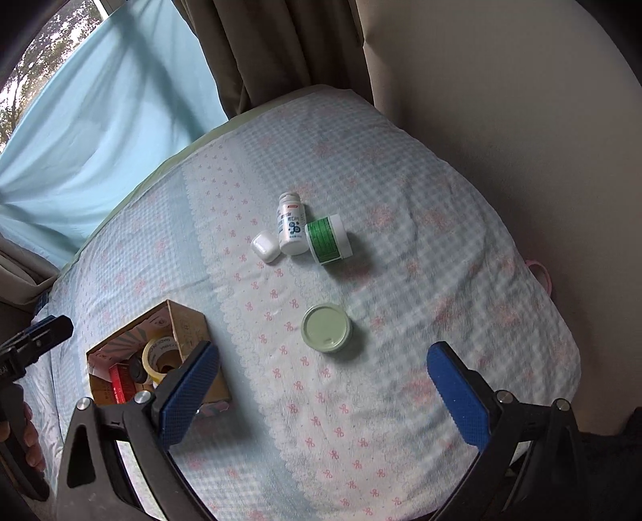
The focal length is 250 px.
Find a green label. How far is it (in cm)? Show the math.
Position in the image: (319, 230)
Opposite edges: (316, 220), (329, 261)
Apparent span = sqrt((329 - 316)^2 + (261 - 220)^2) = 43 px
True span ≈ 6.2 cm
Depth = focal length * true span / apparent span = 250 * 6.2 / 43 = 36.0 cm
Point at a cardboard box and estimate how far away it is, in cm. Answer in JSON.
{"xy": [185, 324], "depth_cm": 33.6}
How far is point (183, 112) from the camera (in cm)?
66.6
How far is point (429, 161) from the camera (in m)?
0.429
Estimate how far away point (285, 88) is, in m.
0.626
